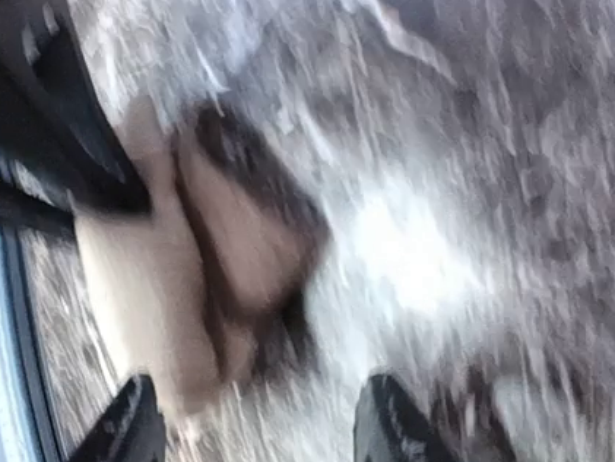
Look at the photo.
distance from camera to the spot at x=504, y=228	3.6in
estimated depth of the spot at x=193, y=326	4.9in
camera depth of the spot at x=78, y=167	4.2in
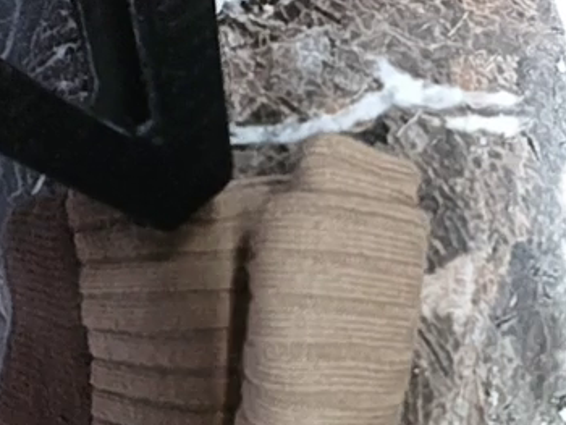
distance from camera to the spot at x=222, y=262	3.8in
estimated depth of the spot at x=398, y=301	3.2in
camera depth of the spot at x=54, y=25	4.9in
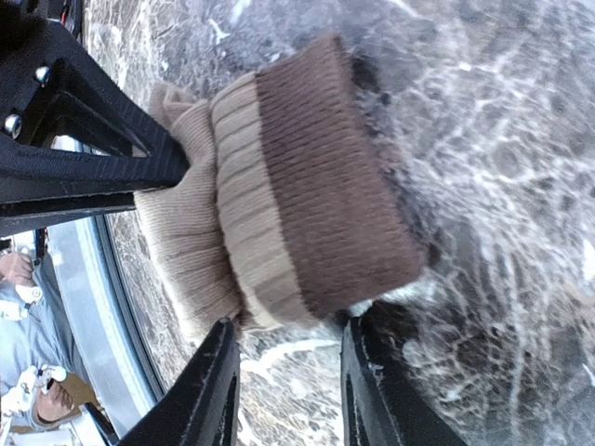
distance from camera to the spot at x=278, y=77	3.4in
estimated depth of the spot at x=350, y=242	3.1in
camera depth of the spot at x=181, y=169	4.2in
